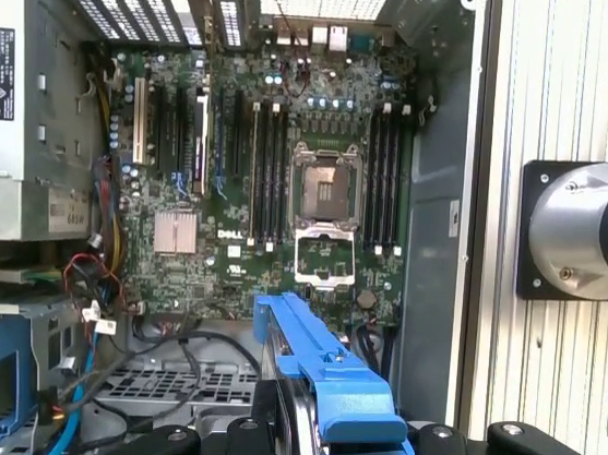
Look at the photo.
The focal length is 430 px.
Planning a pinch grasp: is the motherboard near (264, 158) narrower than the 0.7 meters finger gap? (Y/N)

Y

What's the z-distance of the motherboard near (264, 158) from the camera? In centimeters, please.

46.4 centimeters

